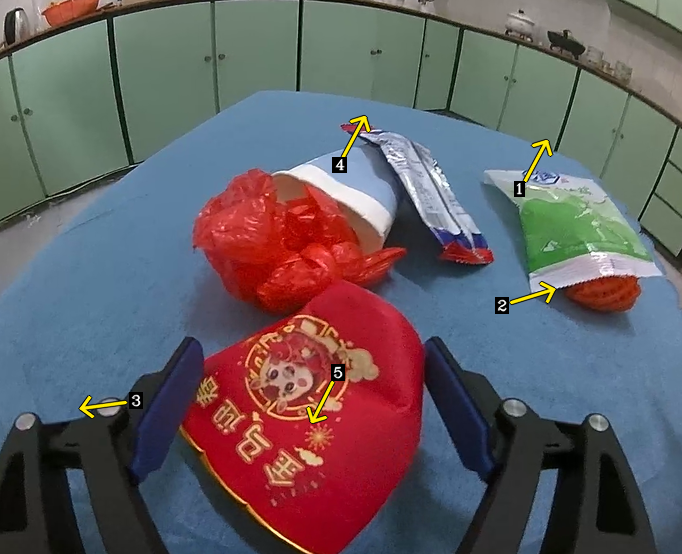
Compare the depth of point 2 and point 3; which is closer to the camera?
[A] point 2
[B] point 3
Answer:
B
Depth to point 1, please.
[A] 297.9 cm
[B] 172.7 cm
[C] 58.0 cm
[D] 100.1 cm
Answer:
B
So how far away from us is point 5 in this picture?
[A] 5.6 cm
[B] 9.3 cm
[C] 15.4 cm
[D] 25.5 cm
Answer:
B
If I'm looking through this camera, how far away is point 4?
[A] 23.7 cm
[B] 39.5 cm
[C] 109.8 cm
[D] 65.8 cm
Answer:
B
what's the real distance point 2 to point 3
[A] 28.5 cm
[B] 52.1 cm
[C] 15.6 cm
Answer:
A
